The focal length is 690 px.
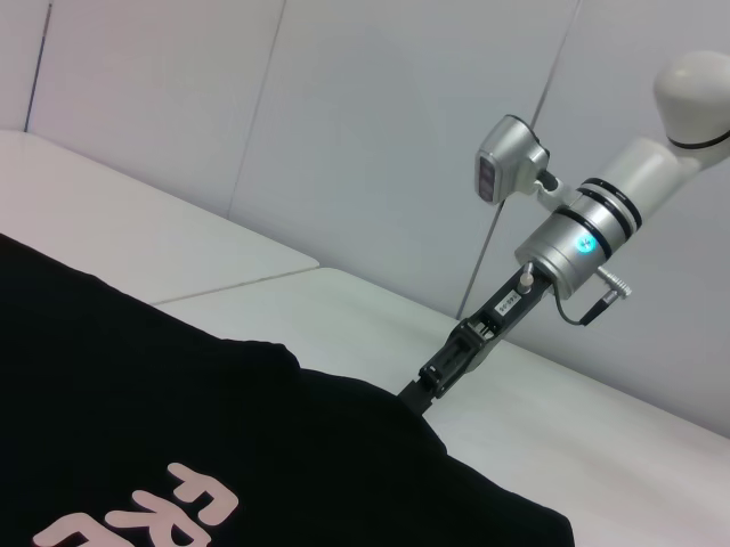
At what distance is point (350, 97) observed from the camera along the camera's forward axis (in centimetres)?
87.9

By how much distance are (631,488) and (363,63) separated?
0.572 metres

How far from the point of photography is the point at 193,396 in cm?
47.1

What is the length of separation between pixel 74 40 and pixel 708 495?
3.191ft

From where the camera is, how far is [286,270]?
83.8cm

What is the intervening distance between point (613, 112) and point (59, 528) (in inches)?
26.89

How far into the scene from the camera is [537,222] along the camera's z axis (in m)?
0.814

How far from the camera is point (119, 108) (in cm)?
100.6

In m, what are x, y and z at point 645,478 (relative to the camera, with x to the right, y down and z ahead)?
(0.243, 0.170, 0.593)

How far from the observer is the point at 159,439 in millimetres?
412

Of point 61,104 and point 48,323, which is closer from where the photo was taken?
point 48,323

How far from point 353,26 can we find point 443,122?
0.543 feet

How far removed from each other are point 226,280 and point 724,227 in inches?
21.06

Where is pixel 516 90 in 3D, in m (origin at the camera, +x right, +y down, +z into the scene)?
(0.183, -0.216, 0.804)

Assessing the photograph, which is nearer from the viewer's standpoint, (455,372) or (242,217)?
(455,372)

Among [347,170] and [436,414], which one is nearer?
[436,414]

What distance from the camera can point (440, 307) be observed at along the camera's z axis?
874mm

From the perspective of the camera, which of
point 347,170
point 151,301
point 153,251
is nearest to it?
point 151,301

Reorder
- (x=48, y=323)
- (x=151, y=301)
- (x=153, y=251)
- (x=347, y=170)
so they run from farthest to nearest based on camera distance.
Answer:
(x=347, y=170) > (x=153, y=251) > (x=151, y=301) > (x=48, y=323)

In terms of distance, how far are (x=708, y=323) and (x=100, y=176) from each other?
78.9 centimetres

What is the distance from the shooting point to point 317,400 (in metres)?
0.513

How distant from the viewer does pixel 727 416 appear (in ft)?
2.557

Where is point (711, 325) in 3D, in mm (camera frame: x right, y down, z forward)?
(388, 53, 770)
